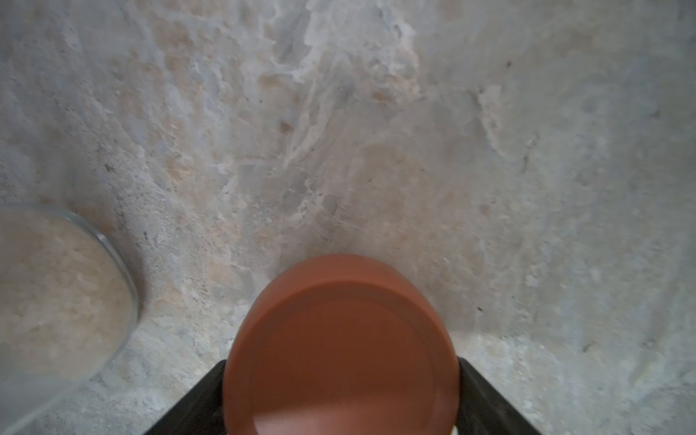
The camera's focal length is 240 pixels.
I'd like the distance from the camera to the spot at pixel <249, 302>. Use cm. 12.4 centimetres
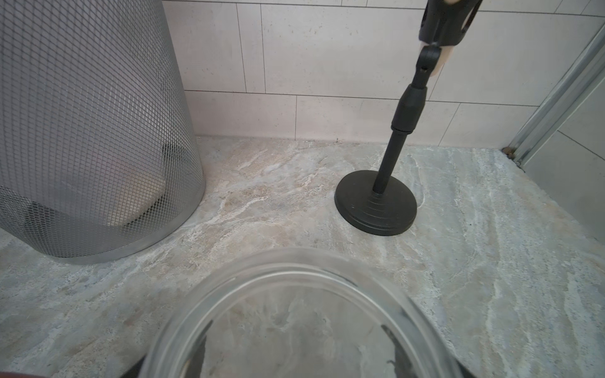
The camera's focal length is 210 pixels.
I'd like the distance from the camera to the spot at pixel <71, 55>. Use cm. 14.4 centimetres
